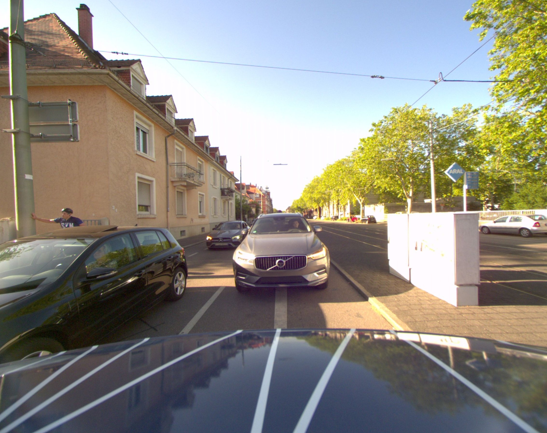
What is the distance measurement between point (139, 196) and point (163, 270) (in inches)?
381

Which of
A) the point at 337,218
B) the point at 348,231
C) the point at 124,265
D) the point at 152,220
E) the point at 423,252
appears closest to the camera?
the point at 124,265

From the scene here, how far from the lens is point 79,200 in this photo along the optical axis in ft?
31.0

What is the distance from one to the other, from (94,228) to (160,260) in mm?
7731

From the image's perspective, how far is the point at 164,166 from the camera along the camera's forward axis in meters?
14.0

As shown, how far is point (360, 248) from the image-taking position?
9683mm

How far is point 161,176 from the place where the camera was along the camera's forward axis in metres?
13.6

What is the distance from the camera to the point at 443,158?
25.3m

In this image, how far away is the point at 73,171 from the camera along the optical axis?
9458 mm

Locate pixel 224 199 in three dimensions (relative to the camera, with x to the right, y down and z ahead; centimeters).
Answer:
(-607, -203, 2739)

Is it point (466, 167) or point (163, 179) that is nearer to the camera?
point (163, 179)

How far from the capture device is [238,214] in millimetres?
38534

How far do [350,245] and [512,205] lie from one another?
2632 centimetres

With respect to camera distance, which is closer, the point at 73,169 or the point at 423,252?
the point at 423,252

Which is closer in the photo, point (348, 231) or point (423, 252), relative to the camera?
point (423, 252)

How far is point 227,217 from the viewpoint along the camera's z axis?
2993cm

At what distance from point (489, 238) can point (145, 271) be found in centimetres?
1851

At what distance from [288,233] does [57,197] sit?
32.6 ft

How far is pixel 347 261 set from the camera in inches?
287

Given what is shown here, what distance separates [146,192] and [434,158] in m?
33.3

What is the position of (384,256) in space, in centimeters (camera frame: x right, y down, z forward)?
(410, 146, 796)

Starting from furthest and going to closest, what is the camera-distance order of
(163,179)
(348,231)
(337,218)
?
(337,218)
(348,231)
(163,179)

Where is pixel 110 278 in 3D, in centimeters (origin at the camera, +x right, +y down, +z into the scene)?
(-227, 87, 310)
